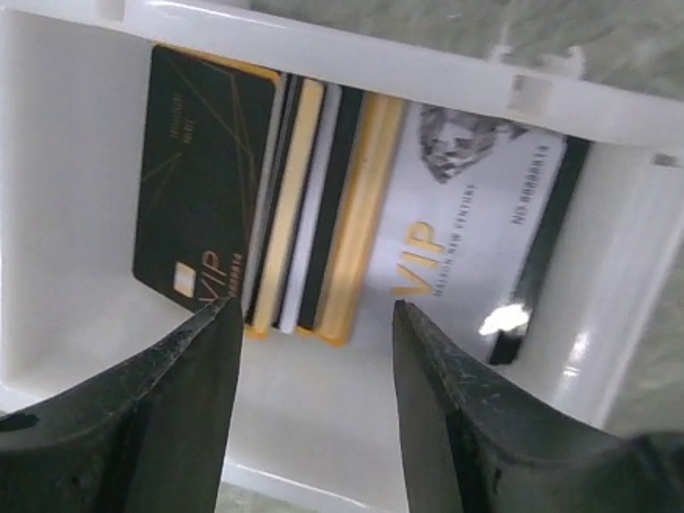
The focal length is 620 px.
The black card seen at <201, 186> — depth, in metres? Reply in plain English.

Along the camera's viewing axis, the black card seen at <201, 186> is 0.201 m out.

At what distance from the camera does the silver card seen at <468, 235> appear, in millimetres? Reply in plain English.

From where the picture was taken, the silver card seen at <468, 235> is about 192 mm away.

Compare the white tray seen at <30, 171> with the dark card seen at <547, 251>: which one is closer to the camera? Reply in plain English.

The white tray seen at <30, 171> and the dark card seen at <547, 251> differ in depth, and the closer of them is the white tray.

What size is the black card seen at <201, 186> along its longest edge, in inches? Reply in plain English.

The span of the black card seen at <201, 186> along its longest direction is 3.3 in.

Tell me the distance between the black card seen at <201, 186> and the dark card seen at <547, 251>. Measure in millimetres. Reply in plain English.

The black card seen at <201, 186> and the dark card seen at <547, 251> are 113 mm apart.

